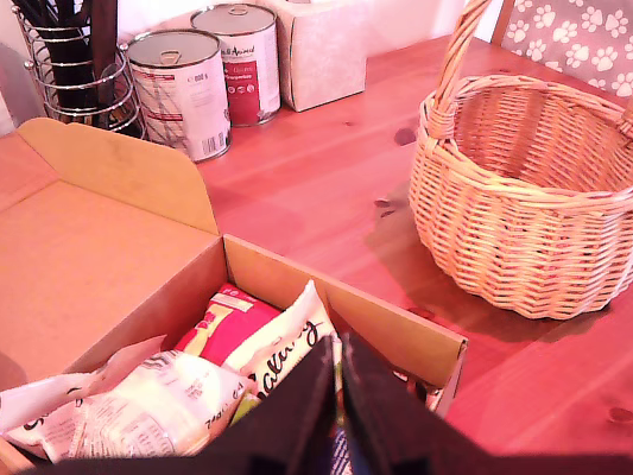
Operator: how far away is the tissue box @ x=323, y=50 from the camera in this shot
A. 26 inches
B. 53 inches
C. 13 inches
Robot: A.
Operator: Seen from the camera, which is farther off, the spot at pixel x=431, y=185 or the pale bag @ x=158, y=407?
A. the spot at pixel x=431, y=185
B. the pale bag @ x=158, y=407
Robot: A.
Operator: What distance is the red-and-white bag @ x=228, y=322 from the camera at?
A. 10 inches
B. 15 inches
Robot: B.
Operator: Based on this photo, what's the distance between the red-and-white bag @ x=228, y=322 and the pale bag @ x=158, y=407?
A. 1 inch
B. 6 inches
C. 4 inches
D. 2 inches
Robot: C.
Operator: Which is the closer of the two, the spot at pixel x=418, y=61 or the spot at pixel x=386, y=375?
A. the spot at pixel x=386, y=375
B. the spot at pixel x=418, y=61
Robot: A.
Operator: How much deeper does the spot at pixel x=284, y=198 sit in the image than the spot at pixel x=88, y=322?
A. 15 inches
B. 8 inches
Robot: B.
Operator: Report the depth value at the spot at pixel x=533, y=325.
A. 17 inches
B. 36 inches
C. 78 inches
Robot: A.
